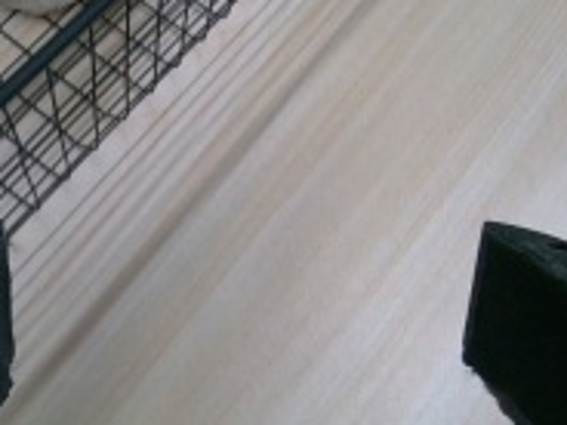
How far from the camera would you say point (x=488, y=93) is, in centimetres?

24.6 centimetres

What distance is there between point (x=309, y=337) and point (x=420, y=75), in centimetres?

10.1 centimetres

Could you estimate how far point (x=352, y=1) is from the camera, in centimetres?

24.6 centimetres

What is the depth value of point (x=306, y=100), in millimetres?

229 millimetres

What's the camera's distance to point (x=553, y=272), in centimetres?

8.8 centimetres

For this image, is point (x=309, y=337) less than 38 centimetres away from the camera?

yes

